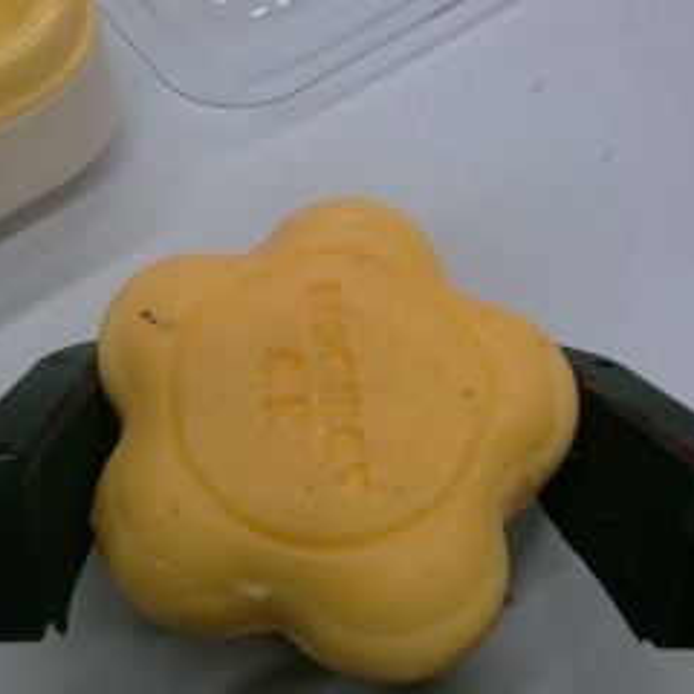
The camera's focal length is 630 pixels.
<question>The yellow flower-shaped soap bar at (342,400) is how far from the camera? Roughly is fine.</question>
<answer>65 mm</answer>
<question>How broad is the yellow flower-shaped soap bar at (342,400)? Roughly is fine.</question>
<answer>51 mm</answer>
